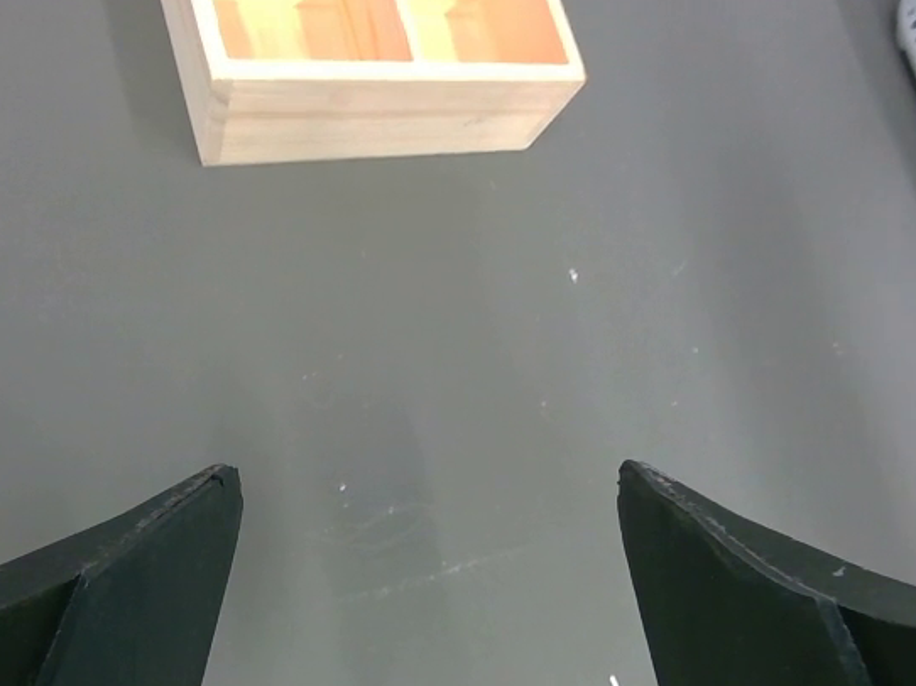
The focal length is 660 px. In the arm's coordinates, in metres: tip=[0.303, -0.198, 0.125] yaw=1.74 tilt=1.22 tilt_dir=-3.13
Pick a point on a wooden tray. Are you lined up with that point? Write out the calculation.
Wooden tray: pixel (296, 73)
Where the gripper would land if lowered straight down: (302, 535)
Gap right in the picture ≈ -0.023 m
Gap up in the picture ≈ 0.154 m
Picture right, in the arm's axes = (cos(yaw), sin(yaw)) = (cos(1.74), sin(1.74)) = (-0.168, 0.986)
Picture up, in the arm's axes = (-sin(yaw), cos(yaw)) = (-0.986, -0.168)
Move = gap right * picture right + gap up * picture up = -0.023 * (-0.168, 0.986) + 0.154 * (-0.986, -0.168) = (-0.148, -0.049) m
Target = tip + move = (0.303, -0.198) + (-0.148, -0.049) = (0.155, -0.247) m
Length of the move = sqrt((-0.148)^2 + (-0.049)^2) = 0.156 m
Lined up (within 0.02 m)? 0.156 >= 0.02, so no
